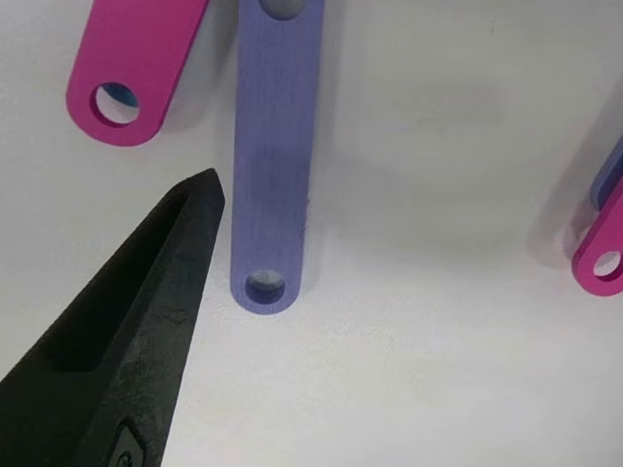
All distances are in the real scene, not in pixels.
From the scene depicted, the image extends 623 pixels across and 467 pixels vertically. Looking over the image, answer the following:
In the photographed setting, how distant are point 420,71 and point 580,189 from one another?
5.6 centimetres

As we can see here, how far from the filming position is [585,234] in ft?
0.506

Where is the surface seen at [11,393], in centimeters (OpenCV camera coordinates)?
(-3.5, 1.9, 7.6)

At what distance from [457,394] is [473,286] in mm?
38

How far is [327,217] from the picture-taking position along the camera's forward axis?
151 millimetres

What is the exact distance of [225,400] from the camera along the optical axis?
17.4cm

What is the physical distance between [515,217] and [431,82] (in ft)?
0.148

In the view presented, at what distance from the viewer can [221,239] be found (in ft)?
0.503

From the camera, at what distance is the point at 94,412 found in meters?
0.073

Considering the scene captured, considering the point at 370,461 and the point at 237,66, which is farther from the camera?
the point at 370,461

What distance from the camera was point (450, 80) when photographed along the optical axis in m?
0.137

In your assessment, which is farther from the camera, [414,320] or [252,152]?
[414,320]

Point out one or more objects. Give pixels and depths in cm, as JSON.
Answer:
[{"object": "purple strip", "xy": [271, 135], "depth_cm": 13.6}]

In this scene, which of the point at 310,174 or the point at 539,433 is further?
the point at 539,433

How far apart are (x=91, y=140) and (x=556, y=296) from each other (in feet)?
0.432

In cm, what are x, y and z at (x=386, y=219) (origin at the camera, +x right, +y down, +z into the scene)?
(2.0, -0.4, 15.2)

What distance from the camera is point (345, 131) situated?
142 mm

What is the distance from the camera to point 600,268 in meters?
0.155
